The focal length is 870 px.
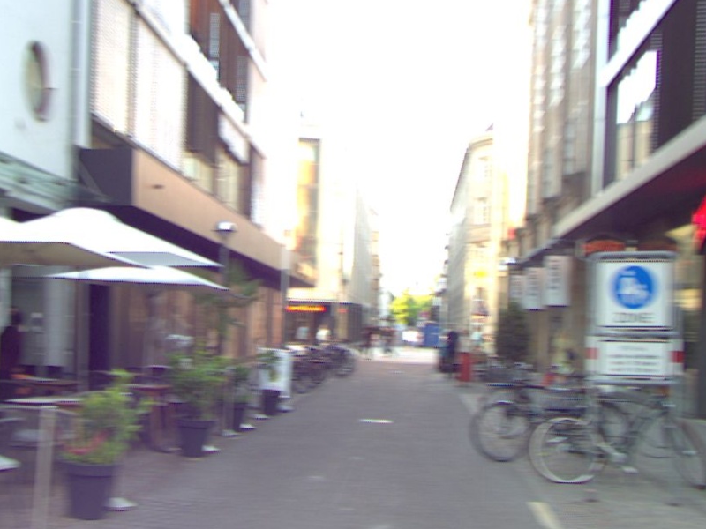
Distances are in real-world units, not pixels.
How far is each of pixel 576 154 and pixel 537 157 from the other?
25.0 ft

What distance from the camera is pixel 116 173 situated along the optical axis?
16.0 metres

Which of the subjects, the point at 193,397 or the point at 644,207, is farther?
the point at 644,207

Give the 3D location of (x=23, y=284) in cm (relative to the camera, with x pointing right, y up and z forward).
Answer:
(-622, -33, 1575)

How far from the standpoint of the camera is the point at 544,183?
3637 cm

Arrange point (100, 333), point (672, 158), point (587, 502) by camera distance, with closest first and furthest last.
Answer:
point (587, 502) < point (672, 158) < point (100, 333)

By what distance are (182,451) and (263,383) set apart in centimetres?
608

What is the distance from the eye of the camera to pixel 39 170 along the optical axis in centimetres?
1468

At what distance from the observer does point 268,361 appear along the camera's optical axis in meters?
16.2

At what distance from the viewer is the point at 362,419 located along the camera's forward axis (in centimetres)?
1465

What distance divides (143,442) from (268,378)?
6733mm

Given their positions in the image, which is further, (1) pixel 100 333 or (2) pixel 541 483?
(1) pixel 100 333

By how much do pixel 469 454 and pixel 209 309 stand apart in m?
9.10

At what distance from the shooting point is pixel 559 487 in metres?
8.27

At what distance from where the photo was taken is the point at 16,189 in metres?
13.8

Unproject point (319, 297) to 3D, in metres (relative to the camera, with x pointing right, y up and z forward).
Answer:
(-2.95, -2.70, 73.36)

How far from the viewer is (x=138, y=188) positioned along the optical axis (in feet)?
53.6

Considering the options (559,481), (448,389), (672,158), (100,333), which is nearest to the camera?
(559,481)

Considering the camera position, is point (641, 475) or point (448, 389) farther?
point (448, 389)

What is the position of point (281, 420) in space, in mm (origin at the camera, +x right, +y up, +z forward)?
(-1145, -2360, 13558)

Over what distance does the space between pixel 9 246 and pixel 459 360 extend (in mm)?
18613

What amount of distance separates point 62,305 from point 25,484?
8.84 meters

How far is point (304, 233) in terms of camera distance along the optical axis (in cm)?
7239
